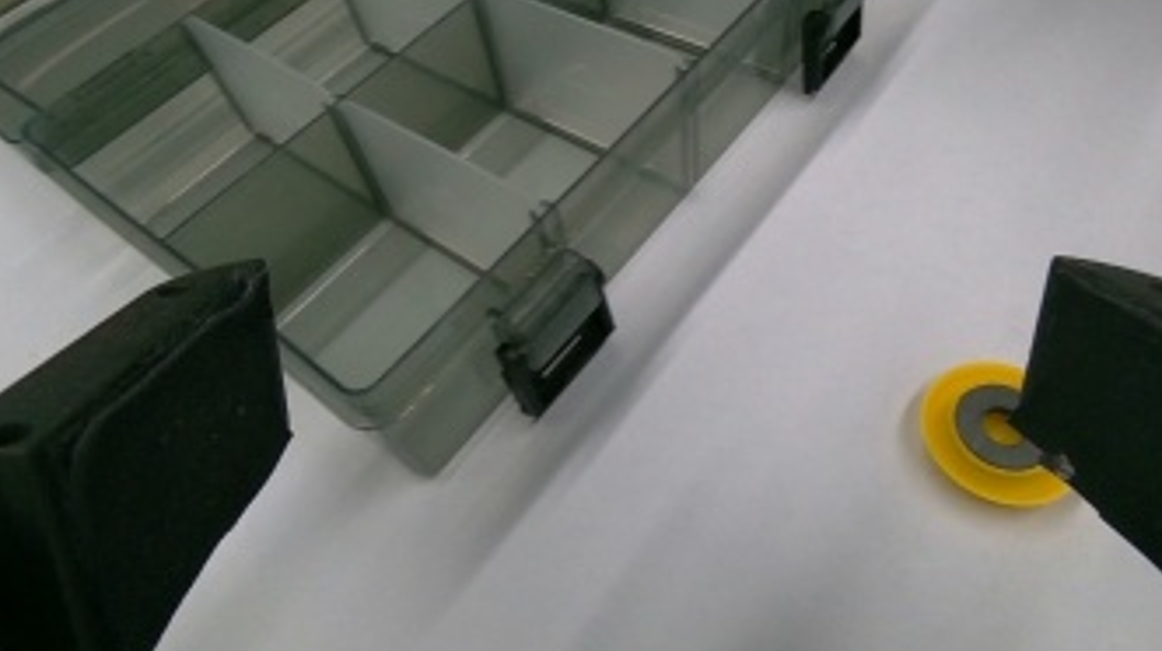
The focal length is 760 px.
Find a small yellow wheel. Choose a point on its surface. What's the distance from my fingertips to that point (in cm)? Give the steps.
Where the fingertips would meet: at (665, 297), depth ≈ 11.2 cm
Small yellow wheel: at (981, 453), depth ≈ 14.1 cm
Forward = object depth − fingertip depth = 14.1 − 11.2 = 2.9 cm
Right of the fingertips ≈ 6.2 cm
Down from the fingertips ≈ 3.0 cm
Distance = √(forward² + right² + down²) = √(2.9² + 6.2² + 3.0²) = 7.5 cm
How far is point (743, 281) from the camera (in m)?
0.180
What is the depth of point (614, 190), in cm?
15.9
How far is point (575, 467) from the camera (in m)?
0.159
